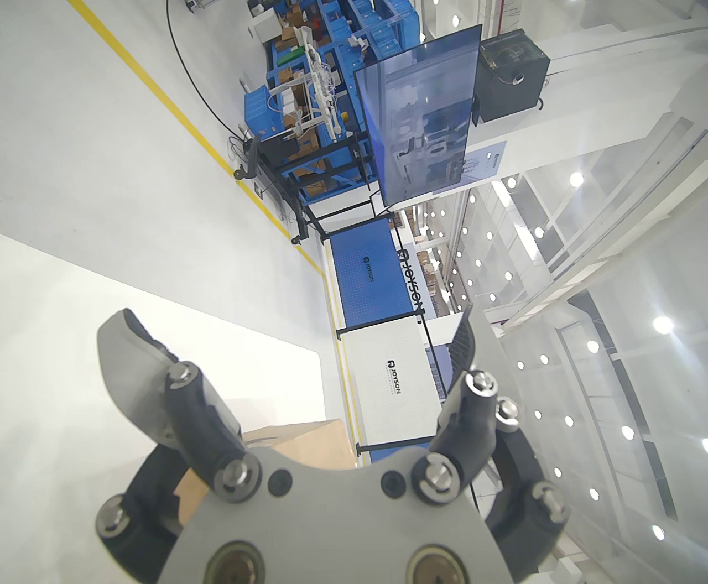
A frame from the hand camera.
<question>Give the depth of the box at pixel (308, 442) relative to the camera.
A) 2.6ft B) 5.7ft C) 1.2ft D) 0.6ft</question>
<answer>C</answer>
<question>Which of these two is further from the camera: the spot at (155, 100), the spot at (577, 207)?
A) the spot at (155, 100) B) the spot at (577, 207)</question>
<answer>B</answer>
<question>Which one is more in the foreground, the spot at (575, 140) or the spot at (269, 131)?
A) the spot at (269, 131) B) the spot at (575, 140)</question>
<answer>A</answer>
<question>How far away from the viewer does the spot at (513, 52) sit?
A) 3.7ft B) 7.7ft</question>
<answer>B</answer>
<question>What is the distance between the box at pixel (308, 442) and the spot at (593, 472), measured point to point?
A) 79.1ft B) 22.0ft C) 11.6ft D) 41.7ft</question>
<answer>B</answer>
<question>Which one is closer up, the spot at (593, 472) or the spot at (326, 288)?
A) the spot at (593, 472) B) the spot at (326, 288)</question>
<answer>B</answer>
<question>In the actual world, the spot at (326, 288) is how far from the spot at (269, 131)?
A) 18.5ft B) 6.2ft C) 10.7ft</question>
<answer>B</answer>
